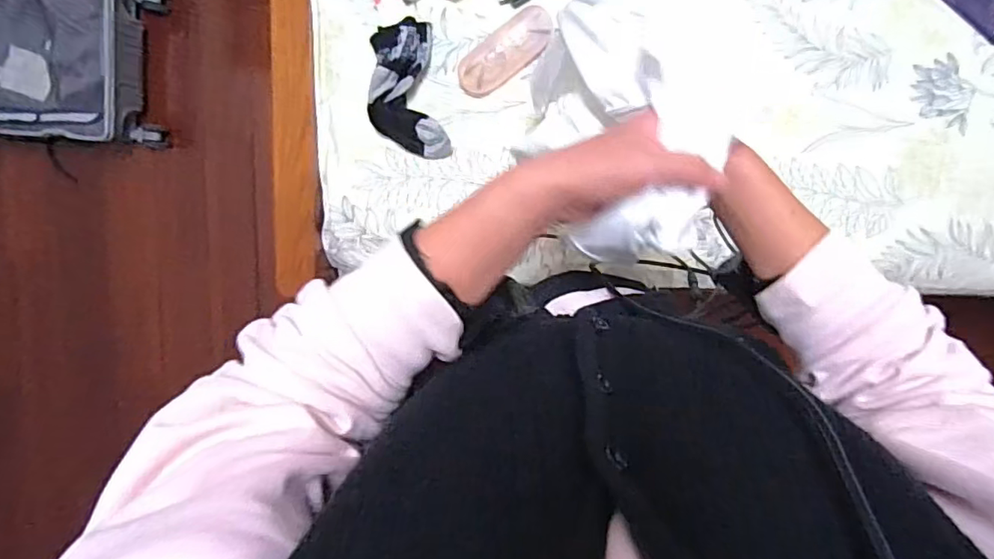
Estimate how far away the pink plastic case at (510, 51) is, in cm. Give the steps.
Endpoints: (460, 88), (551, 16)
Real size ~ 16.4 cm
Size in the image = sqrt((551 - 460)**2 + (88 - 16)**2) = 116 px
Focal length ~ 560 px
Depth = focal length * real size / size in the image = 560 * 16.4 / 116 = 79.2 cm
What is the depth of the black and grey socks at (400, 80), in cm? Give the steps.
Endpoints: (407, 16), (432, 160)
Real size ~ 20.4 cm
Size in the image = sqrt((432 - 407)**2 + (160 - 16)**2) = 146 px
Depth = focal length * real size / size in the image = 560 * 20.4 / 146 = 78.2 cm
